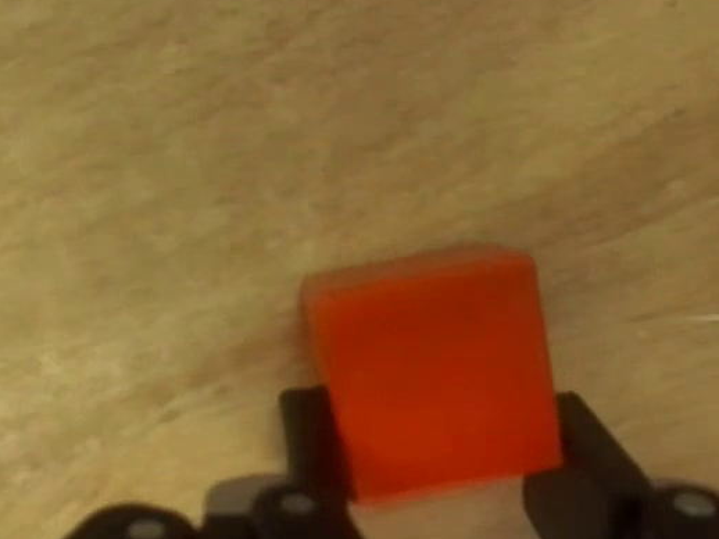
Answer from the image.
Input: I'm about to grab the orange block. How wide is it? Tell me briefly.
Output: The orange block: about 32 millimetres.
